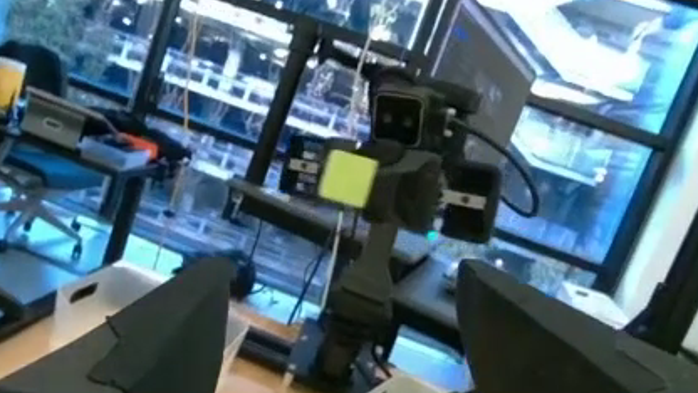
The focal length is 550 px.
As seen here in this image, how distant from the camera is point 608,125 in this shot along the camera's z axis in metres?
3.524

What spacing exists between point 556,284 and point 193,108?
2.617 metres

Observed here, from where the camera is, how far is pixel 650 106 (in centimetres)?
350.5

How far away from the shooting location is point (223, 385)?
26.61 inches

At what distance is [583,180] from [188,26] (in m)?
2.742

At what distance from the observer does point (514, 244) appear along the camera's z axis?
362.0cm

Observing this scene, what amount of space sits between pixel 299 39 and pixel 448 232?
91.0 centimetres

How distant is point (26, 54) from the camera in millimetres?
3001

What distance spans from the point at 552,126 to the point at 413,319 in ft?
9.145

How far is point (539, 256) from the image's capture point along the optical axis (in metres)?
3.612

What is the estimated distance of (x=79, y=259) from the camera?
10.077 ft

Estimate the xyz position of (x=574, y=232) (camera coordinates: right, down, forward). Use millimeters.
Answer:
(1428, 229, 3614)

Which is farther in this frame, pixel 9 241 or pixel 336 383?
pixel 9 241

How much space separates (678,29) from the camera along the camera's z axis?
3430 millimetres

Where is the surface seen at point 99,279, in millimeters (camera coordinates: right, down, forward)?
(-323, 108, 674)

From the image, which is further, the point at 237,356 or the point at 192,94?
the point at 192,94

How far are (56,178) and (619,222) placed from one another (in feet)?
11.374

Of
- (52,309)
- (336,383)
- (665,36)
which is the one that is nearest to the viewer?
(52,309)

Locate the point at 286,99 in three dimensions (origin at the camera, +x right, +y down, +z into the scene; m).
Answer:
(-0.154, -0.232, 1.297)

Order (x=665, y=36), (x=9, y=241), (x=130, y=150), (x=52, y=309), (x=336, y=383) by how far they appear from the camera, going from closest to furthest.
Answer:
(x=52, y=309) < (x=336, y=383) < (x=130, y=150) < (x=9, y=241) < (x=665, y=36)

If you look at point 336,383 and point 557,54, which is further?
point 557,54

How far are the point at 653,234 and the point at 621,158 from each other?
0.498 meters

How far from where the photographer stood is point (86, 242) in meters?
3.265
